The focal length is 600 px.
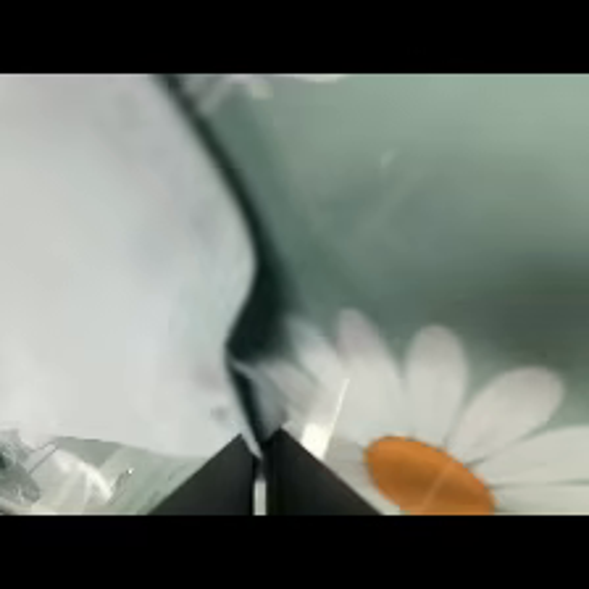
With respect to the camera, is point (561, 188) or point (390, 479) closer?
point (561, 188)

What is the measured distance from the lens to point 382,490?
185 mm

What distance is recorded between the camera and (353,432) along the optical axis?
0.577ft

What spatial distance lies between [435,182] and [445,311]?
3.1 centimetres

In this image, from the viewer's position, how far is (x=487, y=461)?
0.15m

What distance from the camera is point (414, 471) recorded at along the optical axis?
0.563 ft

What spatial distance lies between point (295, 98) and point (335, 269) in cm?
4.1

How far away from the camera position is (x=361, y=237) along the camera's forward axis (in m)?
0.13

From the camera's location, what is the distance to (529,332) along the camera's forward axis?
12.3cm

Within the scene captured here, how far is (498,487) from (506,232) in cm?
7.6

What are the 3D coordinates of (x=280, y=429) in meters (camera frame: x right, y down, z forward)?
(0.008, 0.032, 0.187)

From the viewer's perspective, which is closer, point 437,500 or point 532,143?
point 532,143

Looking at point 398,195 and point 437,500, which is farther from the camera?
point 437,500

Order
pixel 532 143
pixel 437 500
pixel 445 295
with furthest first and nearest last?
pixel 437 500 → pixel 445 295 → pixel 532 143

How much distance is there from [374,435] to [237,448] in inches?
1.54

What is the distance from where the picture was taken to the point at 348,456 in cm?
18.4

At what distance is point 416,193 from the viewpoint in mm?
117

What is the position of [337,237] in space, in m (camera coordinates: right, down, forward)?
(0.018, -0.020, 0.135)

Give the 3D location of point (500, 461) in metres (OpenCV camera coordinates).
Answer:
(0.061, 0.033, 0.151)

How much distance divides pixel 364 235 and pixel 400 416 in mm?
56

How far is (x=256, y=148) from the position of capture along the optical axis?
13.1 cm

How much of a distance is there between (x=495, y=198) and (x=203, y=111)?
64 mm

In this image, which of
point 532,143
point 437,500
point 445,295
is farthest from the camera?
point 437,500
